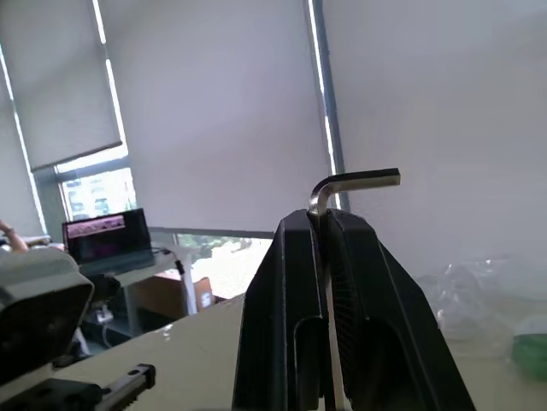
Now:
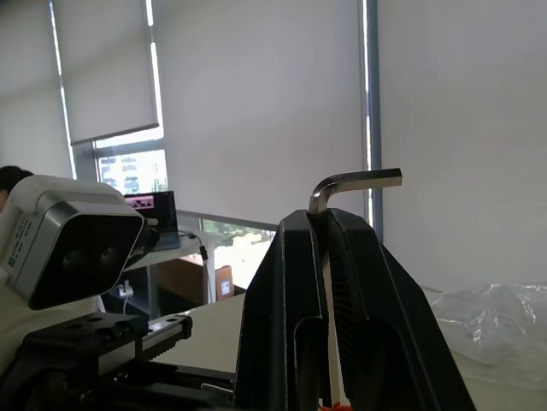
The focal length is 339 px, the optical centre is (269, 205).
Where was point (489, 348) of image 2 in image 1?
[452, 324]
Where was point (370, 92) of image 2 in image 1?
[325, 92]
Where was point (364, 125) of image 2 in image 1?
[323, 126]
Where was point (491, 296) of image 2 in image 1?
[451, 276]
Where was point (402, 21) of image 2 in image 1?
[346, 24]
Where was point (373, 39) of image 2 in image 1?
[321, 43]
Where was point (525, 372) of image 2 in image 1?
[484, 342]
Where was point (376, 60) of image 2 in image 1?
[327, 62]
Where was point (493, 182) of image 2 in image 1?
[446, 169]
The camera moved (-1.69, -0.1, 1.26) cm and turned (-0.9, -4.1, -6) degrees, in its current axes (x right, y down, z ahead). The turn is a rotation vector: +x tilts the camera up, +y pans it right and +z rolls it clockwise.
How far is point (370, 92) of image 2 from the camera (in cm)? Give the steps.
Match in image 1: (325, 92)
Lens distortion: small
With the camera's turn undone = (325, 92) rotated by (0.9, 4.1, 6) degrees = (363, 92)
Shift in x = 363 − 370 = -7 px, too small to triangulate
Depth ≈ 83.9 cm
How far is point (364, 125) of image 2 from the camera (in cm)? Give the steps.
Match in image 1: (323, 126)
Lens distortion: small
With the camera's turn undone = (323, 126) rotated by (0.9, 4.1, 6) degrees = (357, 127)
Shift in x = 357 − 364 = -7 px, too small to triangulate
Depth ≈ 89.5 cm
